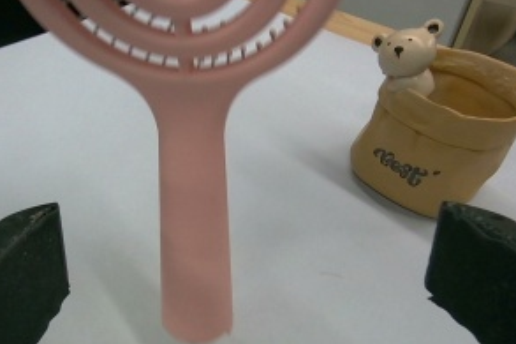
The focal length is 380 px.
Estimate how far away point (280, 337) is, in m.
0.193
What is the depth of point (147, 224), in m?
0.250
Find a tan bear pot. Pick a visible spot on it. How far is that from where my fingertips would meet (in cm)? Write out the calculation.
Where the fingertips would meet: pixel (241, 214), depth: about 11.2 cm
Tan bear pot: pixel (444, 149), depth: about 20.2 cm
Forward = object depth - fingertip depth = 20.2 - 11.2 = 9.0 cm
Right of the fingertips: about 11.5 cm
Down from the fingertips: about -2.9 cm
Distance = sqrt(forward^2 + right^2 + down^2) = sqrt(9.0^2 + 11.5^2 + (-2.9)^2) = 14.9 cm
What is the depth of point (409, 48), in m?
0.193
